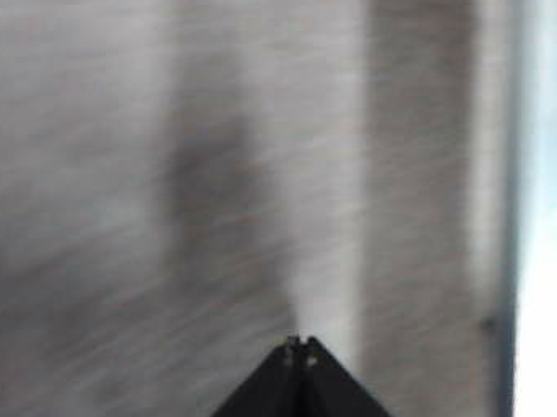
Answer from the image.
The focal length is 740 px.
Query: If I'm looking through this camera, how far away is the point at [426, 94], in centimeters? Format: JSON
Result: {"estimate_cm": 15.6}
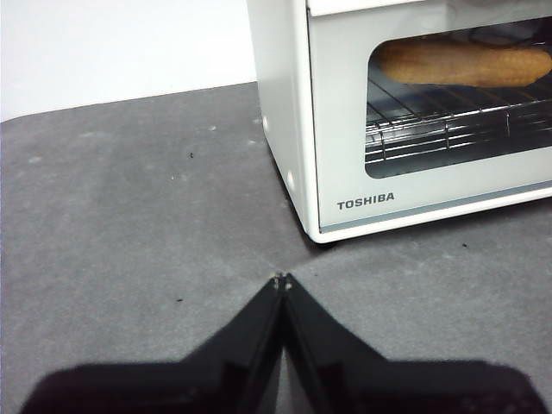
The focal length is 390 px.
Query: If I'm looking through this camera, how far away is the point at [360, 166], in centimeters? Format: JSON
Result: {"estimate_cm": 25.2}
